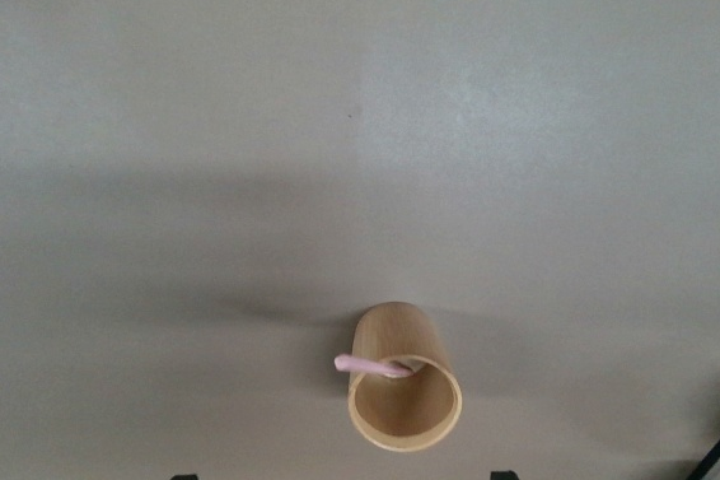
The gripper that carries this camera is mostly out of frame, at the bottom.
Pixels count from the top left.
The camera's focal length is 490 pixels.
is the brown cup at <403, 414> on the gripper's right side Yes.
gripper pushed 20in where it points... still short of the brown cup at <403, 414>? No.
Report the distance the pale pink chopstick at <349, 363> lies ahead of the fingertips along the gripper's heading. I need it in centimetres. Roughly 10.9cm.
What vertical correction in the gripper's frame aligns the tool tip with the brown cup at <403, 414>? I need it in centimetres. 6.4cm down.
